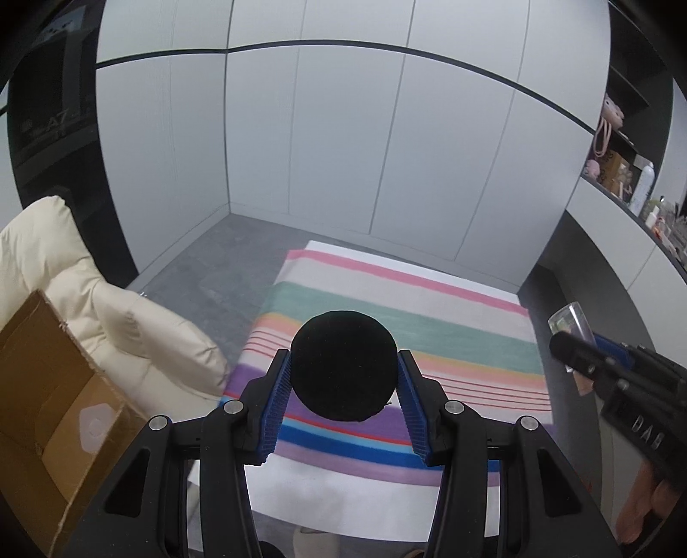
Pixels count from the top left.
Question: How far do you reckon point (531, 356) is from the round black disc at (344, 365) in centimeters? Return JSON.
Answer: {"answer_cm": 52.5}

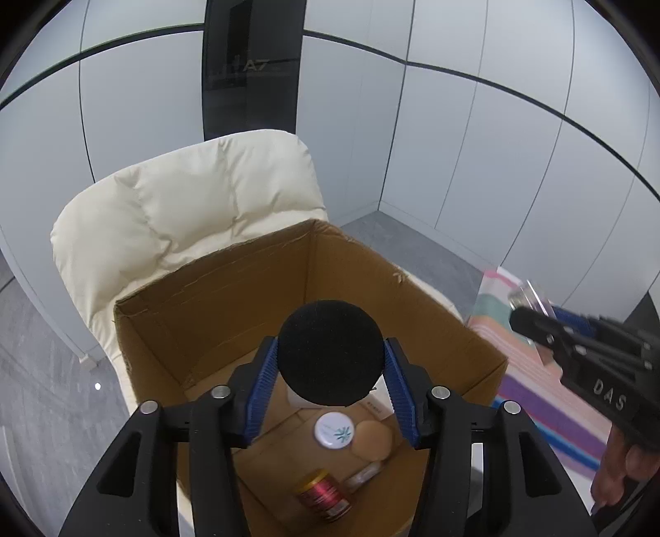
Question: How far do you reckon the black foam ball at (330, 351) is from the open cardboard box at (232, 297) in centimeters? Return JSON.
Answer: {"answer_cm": 24.5}

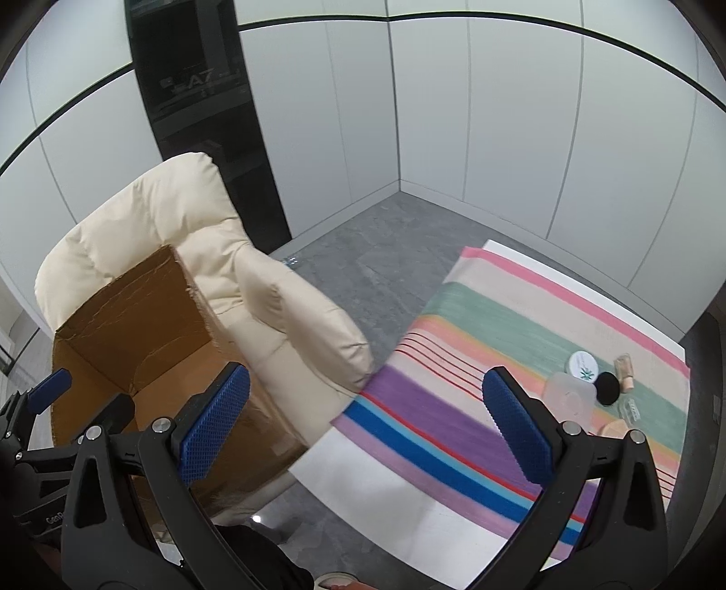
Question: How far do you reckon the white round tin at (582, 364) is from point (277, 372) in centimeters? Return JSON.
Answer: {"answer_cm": 48.2}

